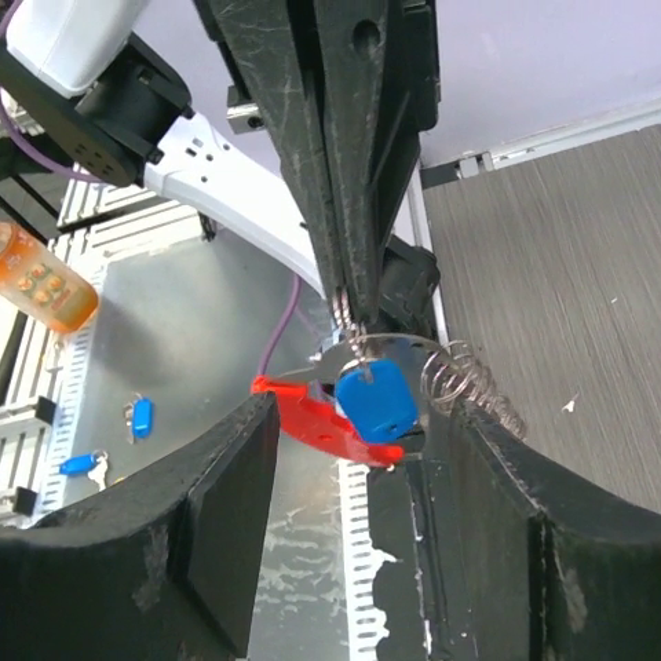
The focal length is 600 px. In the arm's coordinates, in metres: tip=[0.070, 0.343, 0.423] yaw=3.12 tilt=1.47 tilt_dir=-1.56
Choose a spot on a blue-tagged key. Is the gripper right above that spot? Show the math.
Blue-tagged key: pixel (375, 395)
Where the gripper would land: (513, 630)
Offset right in the picture ≈ -0.004 m
Offset up in the picture ≈ 0.019 m
Picture right, in the arm's axes = (cos(yaw), sin(yaw)) = (cos(3.12), sin(3.12)) = (-1.000, 0.022)
Picture up, in the arm's axes = (-sin(yaw), cos(yaw)) = (-0.022, -1.000)
Move = offset right · picture right + offset up · picture up = -0.004 · (-1.000, 0.022) + 0.019 · (-0.022, -1.000) = (0.004, -0.019) m
Target = tip + move = (0.070, 0.343) + (0.004, -0.019) = (0.074, 0.324) m
Length of the move = √(0.004² + (-0.019)²) = 0.019 m
Lined up (within 0.02 m)? 0.019 < 0.02, so yes
